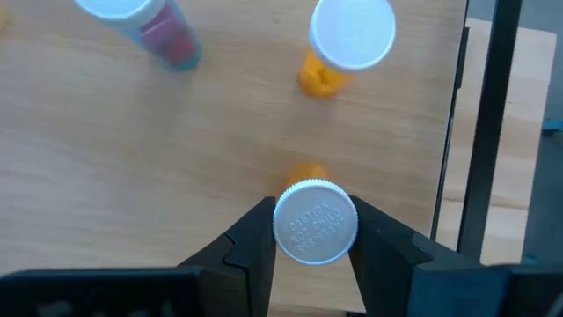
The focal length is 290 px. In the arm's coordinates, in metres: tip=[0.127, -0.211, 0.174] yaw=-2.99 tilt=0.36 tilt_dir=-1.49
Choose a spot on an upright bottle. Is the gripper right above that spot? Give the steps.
Upright bottle: pixel (316, 223)
Where the gripper would land: (314, 207)
Error right in the image ~ -0.001 m
Error up in the image ~ -0.001 m
Image right, in the arm's axes = (cos(yaw), sin(yaw)) = (cos(-2.99), sin(-2.99)) = (-0.989, -0.151)
Image up, in the arm's axes = (-sin(yaw), cos(yaw)) = (0.151, -0.989)
Move = error right * image right + error up * image up = -0.001 * (-0.989, -0.151) + (-0.001) * (0.151, -0.989) = (0.001, 0.001) m
New position = tip + move = (0.127, -0.211) + (0.001, 0.001) = (0.128, -0.210) m
Distance to move = sqrt(0.001**2 + 0.001**2) = 0.001 m
Lined up (within 0.02 m)? 0.001 < 0.02, so yes
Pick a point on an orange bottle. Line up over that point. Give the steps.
Orange bottle: pixel (339, 47)
Where the gripper would land: (314, 207)
Error right in the image ~ 0.005 m
Error up in the image ~ 0.052 m
Image right, in the arm's axes = (cos(yaw), sin(yaw)) = (cos(-2.99), sin(-2.99)) = (-0.989, -0.151)
Image up, in the arm's axes = (-sin(yaw), cos(yaw)) = (0.151, -0.989)
Move = error right * image right + error up * image up = 0.005 * (-0.989, -0.151) + 0.052 * (0.151, -0.989) = (0.003, -0.052) m
New position = tip + move = (0.127, -0.211) + (0.003, -0.052) = (0.130, -0.263) m
Distance to move = sqrt(0.003**2 + (-0.052)**2) = 0.052 m
Lined up before moving (within 0.02 m)? 0.052 >= 0.02, so no
